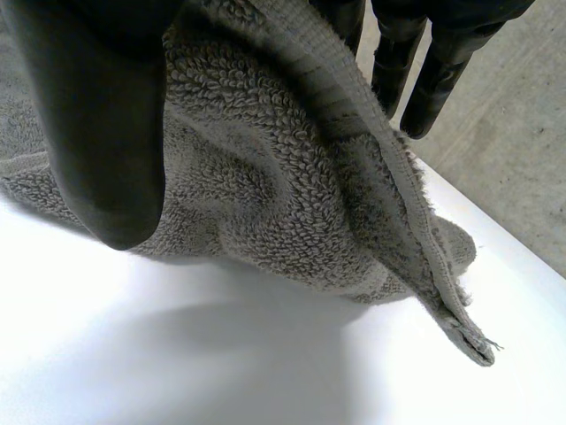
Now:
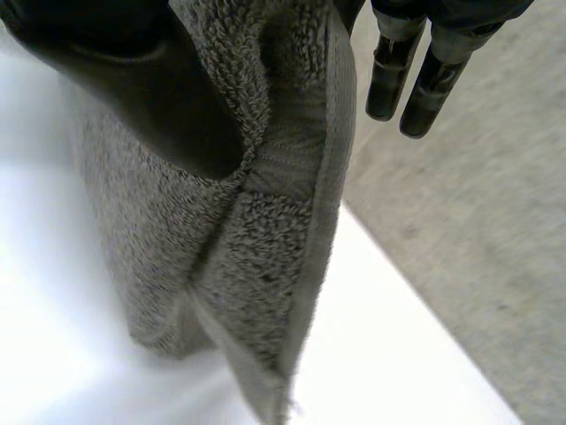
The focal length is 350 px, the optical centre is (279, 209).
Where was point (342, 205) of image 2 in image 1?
[458, 191]
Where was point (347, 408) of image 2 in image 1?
out of view
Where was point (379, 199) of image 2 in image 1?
[511, 179]
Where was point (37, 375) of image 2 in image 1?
[130, 408]
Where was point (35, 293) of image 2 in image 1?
[121, 286]
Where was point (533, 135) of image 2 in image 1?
out of view
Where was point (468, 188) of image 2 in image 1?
out of view
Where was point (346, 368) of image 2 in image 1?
[551, 402]
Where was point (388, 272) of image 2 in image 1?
[542, 269]
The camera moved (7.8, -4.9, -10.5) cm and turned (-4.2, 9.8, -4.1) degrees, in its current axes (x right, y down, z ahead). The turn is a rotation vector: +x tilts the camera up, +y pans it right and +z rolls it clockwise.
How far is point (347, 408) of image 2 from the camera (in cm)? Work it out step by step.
In image 1: out of view, so can't triangulate
Depth ~ 39.4 cm
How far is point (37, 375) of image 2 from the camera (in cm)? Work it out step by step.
In image 1: (130, 408)
Lens distortion: small
With the camera's turn undone = (130, 408) rotated by (4.2, -9.8, 4.1) degrees = (46, 379)
Shift in x = 46 - 37 = 9 px, too small to triangulate
Depth ~ 26.0 cm
